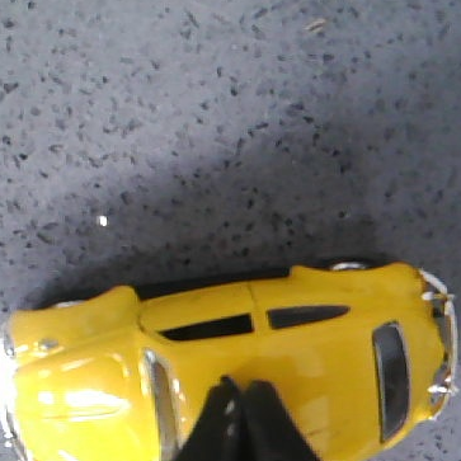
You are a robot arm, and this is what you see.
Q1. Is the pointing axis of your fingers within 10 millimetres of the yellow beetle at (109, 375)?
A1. no

